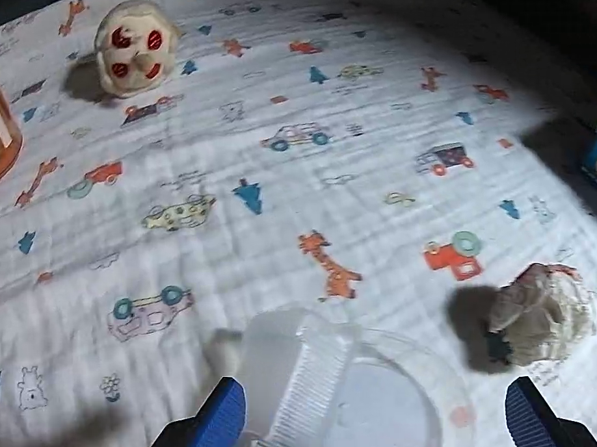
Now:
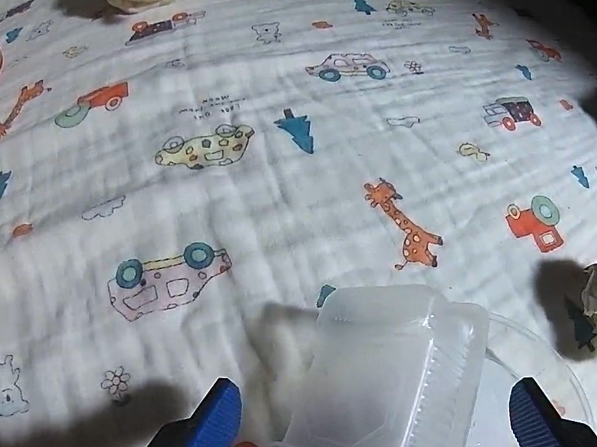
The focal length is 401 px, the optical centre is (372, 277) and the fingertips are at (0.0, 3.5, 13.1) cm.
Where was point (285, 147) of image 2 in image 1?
[239, 210]
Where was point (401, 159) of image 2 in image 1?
[332, 212]
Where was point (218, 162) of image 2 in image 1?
[188, 225]
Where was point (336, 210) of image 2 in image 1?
[275, 257]
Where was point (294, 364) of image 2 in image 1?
[235, 372]
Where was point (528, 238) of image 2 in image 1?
[445, 269]
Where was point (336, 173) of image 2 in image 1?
[277, 228]
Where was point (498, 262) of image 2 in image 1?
[412, 292]
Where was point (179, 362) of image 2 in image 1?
[155, 370]
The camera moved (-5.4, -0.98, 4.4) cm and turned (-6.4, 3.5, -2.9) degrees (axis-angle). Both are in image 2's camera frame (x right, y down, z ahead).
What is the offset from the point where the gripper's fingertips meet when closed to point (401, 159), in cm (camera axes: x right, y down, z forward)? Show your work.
Match in image 1: (332, 212)
Lens distortion: small
Corrected for the turn = (332, 212) rotated by (6.4, -3.5, 2.9) degrees = (310, 162)
Disparity in x = 310 − 401 = -91 px
Pixels from centre = 310 − 372 = -62 px
Depth = (focal length × move right − pixels from centre × move ahead) / disparity = (401 × (-5.4) − (-62) × 4.4) / (-91) = (-2165.4 − (-272.8)) / (-91) = -1892.6 / (-91) = 20.8 cm
Right of the camera ≈ 1.6 cm
Down from the camera ≈ -6.4 cm
From the fingertips = (right, down, depth) − fingertips = (1.6, -6.4, 20.8) − (0.0, 3.5, 13.1) = (1.6, -9.9, 7.7) cm
Would closing now pinch that exact spot? no
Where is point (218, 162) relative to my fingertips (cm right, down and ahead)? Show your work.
Match in image 1: (188, 225)
Lens distortion: too large to triangulate
Estimated depth ≈ 17.5 cm
Right of the camera ≈ -7.3 cm
Down from the camera ≈ -5.5 cm
From the fingertips = (right, down, depth) − fingertips = (-7.3, -5.5, 17.5) − (0.0, 3.5, 13.1) = (-7.3, -9.0, 4.4) cm
Would closing now pinch that exact spot? no
